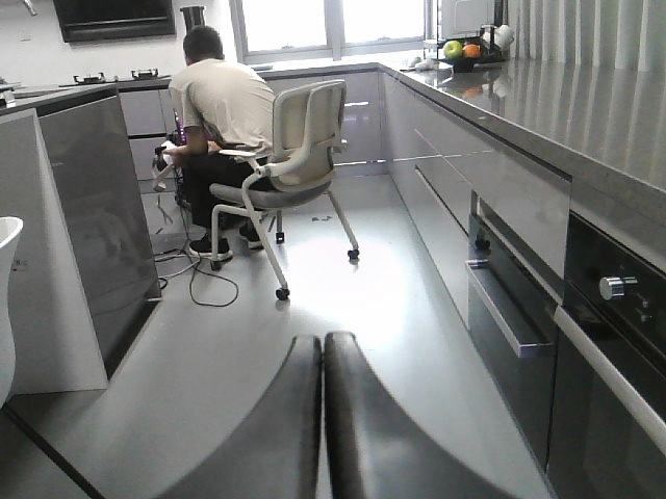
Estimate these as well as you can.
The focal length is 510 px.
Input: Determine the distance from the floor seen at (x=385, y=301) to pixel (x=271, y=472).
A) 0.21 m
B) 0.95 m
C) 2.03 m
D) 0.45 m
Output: C) 2.03 m
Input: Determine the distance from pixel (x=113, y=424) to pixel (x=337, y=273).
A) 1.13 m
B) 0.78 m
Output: A) 1.13 m
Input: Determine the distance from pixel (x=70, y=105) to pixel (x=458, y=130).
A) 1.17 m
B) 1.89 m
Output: A) 1.17 m
